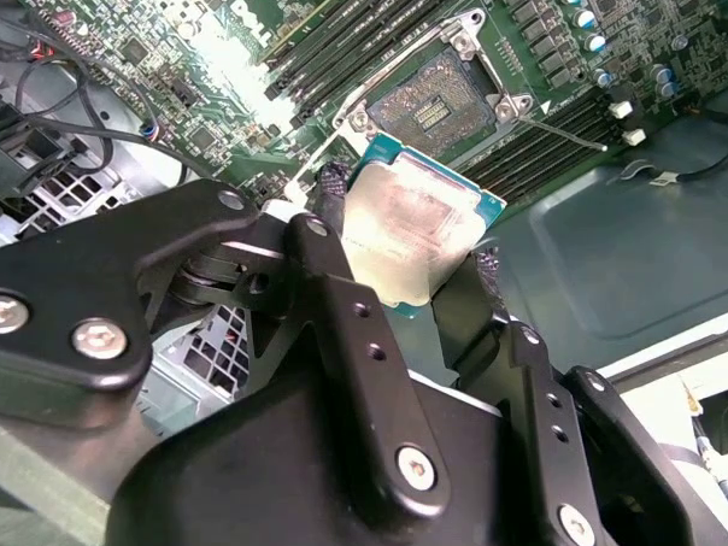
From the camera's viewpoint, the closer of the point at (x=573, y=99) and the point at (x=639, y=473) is the point at (x=639, y=473).
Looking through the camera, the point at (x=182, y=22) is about 25.7cm away.
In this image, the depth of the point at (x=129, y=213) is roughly 8.5cm.
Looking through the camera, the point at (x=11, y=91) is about 27.0cm away.
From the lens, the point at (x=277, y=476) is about 6.0cm away.
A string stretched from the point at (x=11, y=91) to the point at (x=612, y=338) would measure 34.4cm.
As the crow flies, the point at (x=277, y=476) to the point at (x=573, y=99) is 28.2cm.
